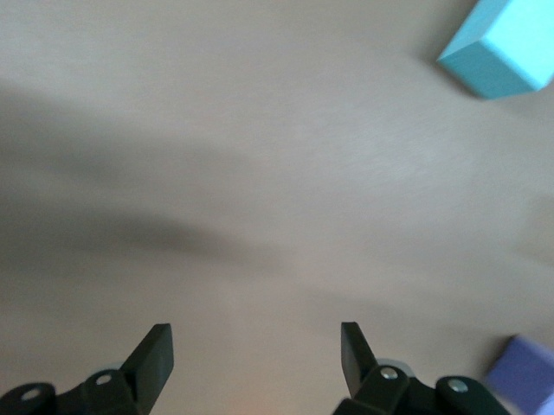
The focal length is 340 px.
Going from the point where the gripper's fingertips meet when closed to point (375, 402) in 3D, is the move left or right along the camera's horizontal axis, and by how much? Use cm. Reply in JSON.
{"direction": "right", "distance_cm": 3.8}

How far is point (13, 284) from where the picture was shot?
0.293 m

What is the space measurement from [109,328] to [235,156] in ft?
0.647

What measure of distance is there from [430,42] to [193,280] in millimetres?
293

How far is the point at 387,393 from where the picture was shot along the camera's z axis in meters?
0.098

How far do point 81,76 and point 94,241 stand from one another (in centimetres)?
13.8

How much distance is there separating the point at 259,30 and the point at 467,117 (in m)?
0.195

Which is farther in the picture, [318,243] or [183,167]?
[318,243]

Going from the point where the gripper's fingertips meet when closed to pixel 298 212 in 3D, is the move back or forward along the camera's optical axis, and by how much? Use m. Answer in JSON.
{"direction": "forward", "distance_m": 0.136}

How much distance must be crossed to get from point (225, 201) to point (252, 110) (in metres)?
0.082

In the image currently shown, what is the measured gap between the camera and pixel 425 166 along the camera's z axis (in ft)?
0.986

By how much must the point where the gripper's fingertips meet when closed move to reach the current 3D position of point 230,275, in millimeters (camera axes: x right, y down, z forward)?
(-33, 1, 143)

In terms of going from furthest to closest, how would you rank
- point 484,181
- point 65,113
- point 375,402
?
point 484,181 > point 65,113 > point 375,402

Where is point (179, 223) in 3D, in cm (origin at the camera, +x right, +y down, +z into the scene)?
(-8.7, 1.3, 29.4)

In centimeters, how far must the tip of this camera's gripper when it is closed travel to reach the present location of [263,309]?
15.6

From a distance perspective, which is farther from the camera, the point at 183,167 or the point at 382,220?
the point at 382,220

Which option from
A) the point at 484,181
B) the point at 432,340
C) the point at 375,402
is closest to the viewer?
the point at 375,402

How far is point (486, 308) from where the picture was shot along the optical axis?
333 mm

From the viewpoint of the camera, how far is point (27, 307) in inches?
11.72

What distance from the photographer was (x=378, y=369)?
0.110 meters

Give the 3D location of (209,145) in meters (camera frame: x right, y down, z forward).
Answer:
(-0.059, -0.054, 0.284)

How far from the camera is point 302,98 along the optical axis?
0.924 ft

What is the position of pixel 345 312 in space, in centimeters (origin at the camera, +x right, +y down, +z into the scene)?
(6.4, 10.0, 32.2)

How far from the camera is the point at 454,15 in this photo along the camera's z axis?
0.915 feet

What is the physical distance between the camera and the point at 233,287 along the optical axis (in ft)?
1.015

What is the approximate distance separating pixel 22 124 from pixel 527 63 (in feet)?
1.273

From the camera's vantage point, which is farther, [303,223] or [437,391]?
[303,223]
